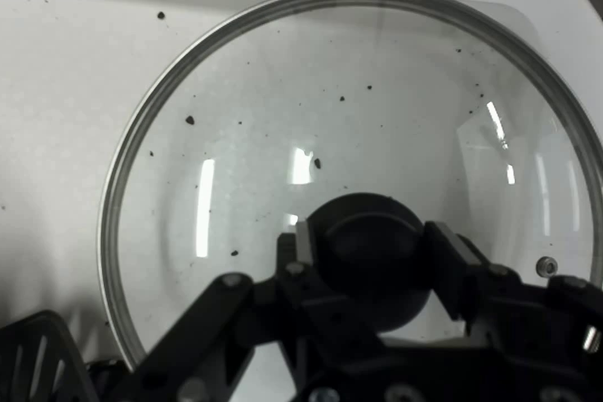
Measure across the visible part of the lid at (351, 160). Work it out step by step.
Physical size ≈ 23.8 cm
Edge pixels: (103, 199), (590, 124)
Size in the image = √((590 − 103)² + (199 − 124)²) = 493 px
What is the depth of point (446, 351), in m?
0.10
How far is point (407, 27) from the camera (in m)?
0.27
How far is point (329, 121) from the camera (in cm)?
27.0
